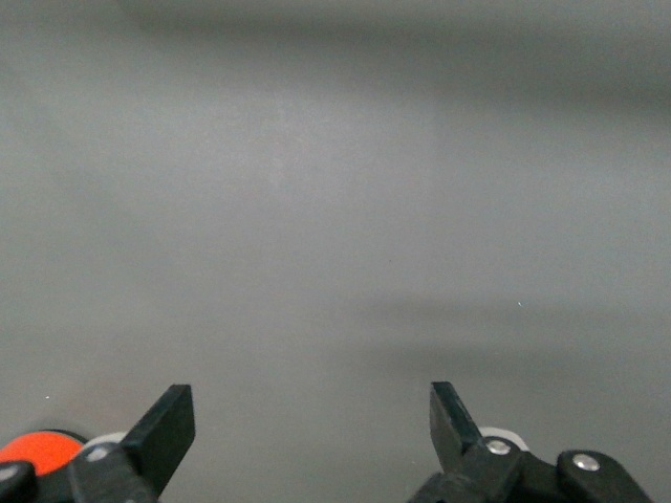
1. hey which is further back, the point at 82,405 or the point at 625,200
point at 82,405
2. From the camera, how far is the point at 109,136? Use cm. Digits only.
56.8
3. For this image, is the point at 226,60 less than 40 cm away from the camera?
No.
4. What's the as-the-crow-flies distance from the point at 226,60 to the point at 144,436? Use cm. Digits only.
54.3
